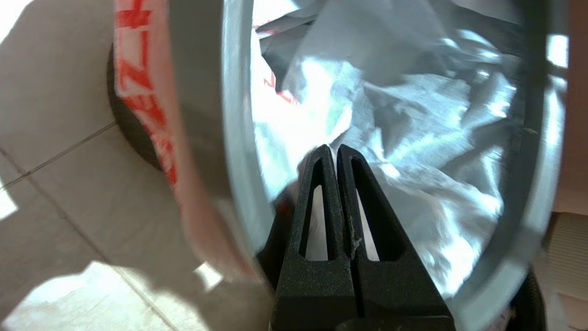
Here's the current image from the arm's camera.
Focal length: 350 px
<question>Give the depth of point column 207, row 168 relative to the camera. (Unit: m)</question>
<answer>0.09m</answer>
<question>From this vantage point, how far off is point column 60, row 271? (Unit: m)</question>
<answer>0.31m</answer>
<question>How distant is point column 76, row 20 from point column 60, row 271? (Unit: m)</question>
<answer>0.22m</answer>
<question>Give me the range from the camera to point column 66, row 124. (Unit: m)</question>
<answer>0.30m</answer>
<question>I need to know if point column 76, row 20 is closer than 0.7m to the camera.</question>
<answer>yep</answer>
<question>Depth-wise, which is further back, point column 51, row 77 or point column 134, row 185?</question>
<answer>point column 134, row 185</answer>
